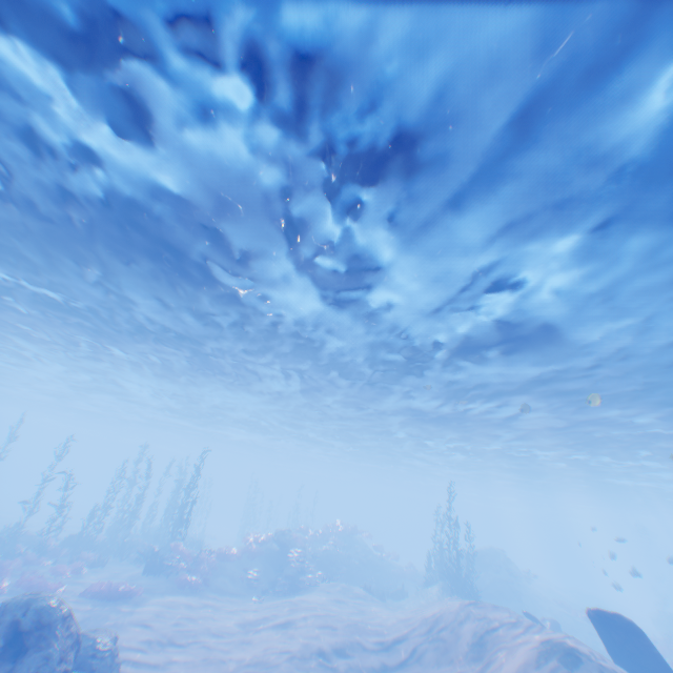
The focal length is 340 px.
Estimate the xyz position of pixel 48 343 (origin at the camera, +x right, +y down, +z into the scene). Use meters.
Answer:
(-20.18, 0.48, 23.61)

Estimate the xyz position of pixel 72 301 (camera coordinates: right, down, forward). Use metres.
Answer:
(-13.31, -1.77, 16.94)

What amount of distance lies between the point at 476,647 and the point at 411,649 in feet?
8.69

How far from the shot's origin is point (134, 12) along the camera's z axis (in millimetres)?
5965

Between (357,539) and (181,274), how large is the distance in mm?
32919

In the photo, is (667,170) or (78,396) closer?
(667,170)

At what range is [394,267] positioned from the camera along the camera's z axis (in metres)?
10.9

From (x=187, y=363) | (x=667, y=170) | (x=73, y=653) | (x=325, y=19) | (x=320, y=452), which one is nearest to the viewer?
(x=325, y=19)

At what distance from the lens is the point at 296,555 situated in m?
23.5

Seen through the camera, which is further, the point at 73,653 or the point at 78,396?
the point at 78,396

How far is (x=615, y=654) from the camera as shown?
39.8ft

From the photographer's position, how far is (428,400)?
21891mm

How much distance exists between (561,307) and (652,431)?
54.0 feet

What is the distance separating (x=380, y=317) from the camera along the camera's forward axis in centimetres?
1375

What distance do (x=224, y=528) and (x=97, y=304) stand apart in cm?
5209

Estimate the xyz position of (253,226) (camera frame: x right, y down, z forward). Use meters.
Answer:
(-2.51, -3.35, 10.25)

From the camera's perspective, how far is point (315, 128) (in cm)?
730

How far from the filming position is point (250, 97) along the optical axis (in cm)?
693

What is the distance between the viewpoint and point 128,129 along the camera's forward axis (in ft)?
26.3

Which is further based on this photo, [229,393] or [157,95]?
[229,393]

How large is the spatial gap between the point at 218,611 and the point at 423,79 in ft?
73.3

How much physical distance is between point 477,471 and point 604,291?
1558 inches

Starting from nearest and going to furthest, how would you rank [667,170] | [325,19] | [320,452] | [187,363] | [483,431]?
[325,19] < [667,170] < [187,363] < [483,431] < [320,452]
